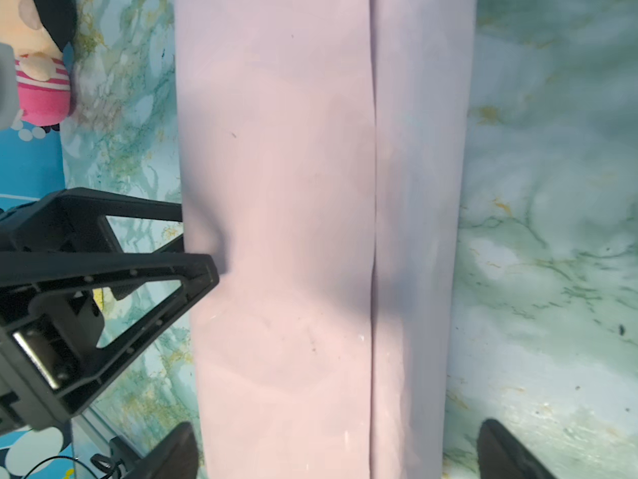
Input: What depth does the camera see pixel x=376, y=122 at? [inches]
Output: It's roughly 4.6 in from the lens.
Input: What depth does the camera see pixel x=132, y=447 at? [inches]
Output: It's roughly 18.3 in from the lens.
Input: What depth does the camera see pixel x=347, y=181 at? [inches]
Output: It's roughly 4.8 in from the lens.
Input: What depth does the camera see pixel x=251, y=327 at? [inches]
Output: It's roughly 6.2 in from the lens.
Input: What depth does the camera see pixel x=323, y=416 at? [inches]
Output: It's roughly 5.5 in from the lens.
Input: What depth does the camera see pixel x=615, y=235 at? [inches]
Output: It's roughly 5.4 in from the lens.
